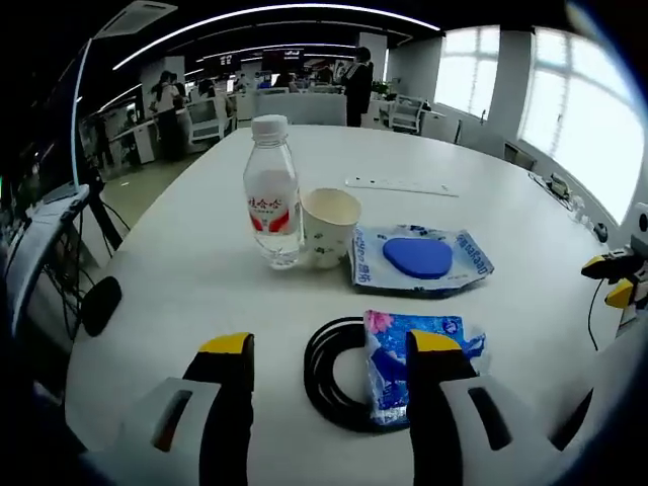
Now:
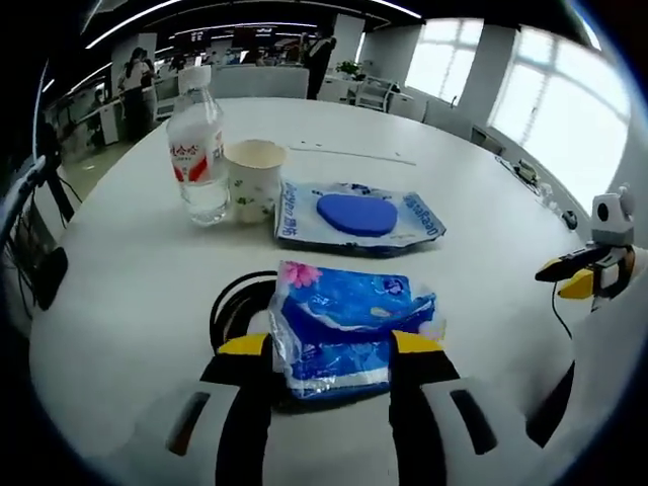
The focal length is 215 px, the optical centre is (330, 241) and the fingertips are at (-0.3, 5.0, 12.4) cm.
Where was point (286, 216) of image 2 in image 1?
[359, 262]
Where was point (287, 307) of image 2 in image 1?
[374, 352]
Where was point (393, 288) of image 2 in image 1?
[450, 328]
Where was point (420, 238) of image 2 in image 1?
[473, 278]
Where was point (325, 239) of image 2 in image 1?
[395, 284]
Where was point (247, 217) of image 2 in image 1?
[323, 263]
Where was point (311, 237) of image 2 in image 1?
[383, 283]
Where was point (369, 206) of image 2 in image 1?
[427, 248]
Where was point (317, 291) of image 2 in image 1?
[392, 335]
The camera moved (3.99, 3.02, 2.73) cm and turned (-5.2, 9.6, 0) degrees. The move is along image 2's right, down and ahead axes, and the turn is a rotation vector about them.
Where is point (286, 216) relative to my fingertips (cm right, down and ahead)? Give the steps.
Match in image 1: (359, 262)
Lens distortion: small
Without the rotation = (359, 262) rotated by (5.2, -9.6, 0) degrees = (323, 242)
Shift in x = 323 − 286 = 37 px
Pixels from centre = 323 − 330 = -7 px
Depth = (focal length × move right − pixels from centre × move ahead) / shift = (215 × 3.99 − (-7) × 2.73) / 37 = (857.85 − (-19.11)) / 37 = 876.96 / 37 = 23.7 cm
Right of the camera ≈ -5.0 cm
Down from the camera ≈ -2.8 cm
From the fingertips = (right, down, depth) − fingertips = (-5.0, -2.8, 23.7) − (-0.3, 5.0, 12.4) = (-4.7, -7.8, 11.3) cm
If I closed now, would that point be between the fingertips? no
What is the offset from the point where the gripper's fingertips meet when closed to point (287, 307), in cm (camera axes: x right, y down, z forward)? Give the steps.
Match in image 1: (374, 352)
Lens distortion: too large to triangulate
Estimated depth ≈ 13.8 cm
Right of the camera ≈ -2.9 cm
Down from the camera ≈ 4.5 cm
From the fingertips = (right, down, depth) − fingertips = (-2.9, 4.5, 13.8) − (-0.3, 5.0, 12.4) = (-2.6, -0.5, 1.4) cm
If I closed now, would that point be between the fingertips? maybe
